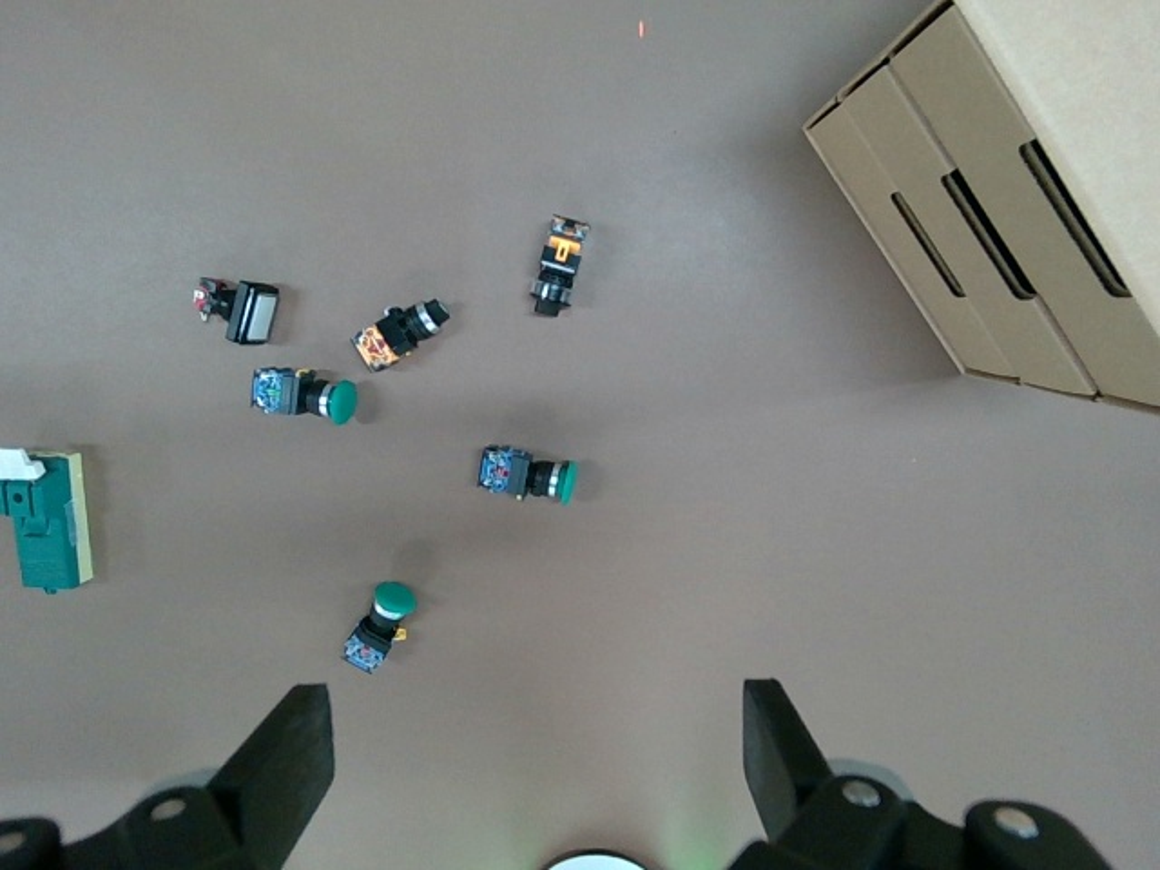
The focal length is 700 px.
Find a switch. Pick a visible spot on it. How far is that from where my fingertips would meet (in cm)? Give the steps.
Where the fingertips would meet: at (538, 693), depth: about 16.4 cm
Switch: at (44, 521), depth: about 59.7 cm
Forward = object depth - fingertip depth = 59.7 - 16.4 = 43.3 cm
Right of the fingertips: about -45.4 cm
Down from the fingertips: about 1.2 cm
Straight-line distance = sqrt(forward^2 + right^2 + down^2) = sqrt(43.3^2 + (-45.4)^2 + 1.2^2) = 62.7 cm
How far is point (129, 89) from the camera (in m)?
0.561
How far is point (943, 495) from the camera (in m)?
0.601
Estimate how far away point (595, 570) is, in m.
0.627
